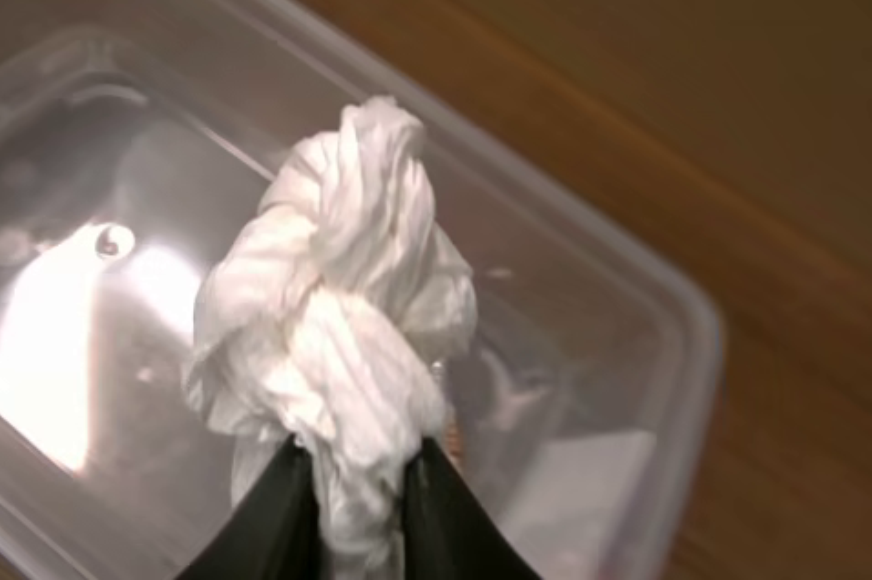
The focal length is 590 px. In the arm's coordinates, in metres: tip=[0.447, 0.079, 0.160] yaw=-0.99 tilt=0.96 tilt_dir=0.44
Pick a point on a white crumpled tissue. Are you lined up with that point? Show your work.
White crumpled tissue: pixel (336, 334)
Spot straight below the gripper: (360, 463)
Offset right in the picture ≈ -0.006 m
Offset up in the picture ≈ 0.016 m
Picture right, in the arm's axes = (cos(yaw), sin(yaw)) = (cos(-0.99), sin(-0.99)) = (0.549, -0.836)
Picture up, in the arm's axes = (-sin(yaw), cos(yaw)) = (0.836, 0.549)
Move = offset right × picture right + offset up × picture up = -0.006 × (0.549, -0.836) + 0.016 × (0.836, 0.549) = (0.010, 0.014) m
New position = tip + move = (0.447, 0.079) + (0.010, 0.014) = (0.457, 0.093) m
Distance to move = √(0.010² + 0.014²) = 0.017 m
Lined up (within 0.02 m)? 0.017 < 0.02, so yes
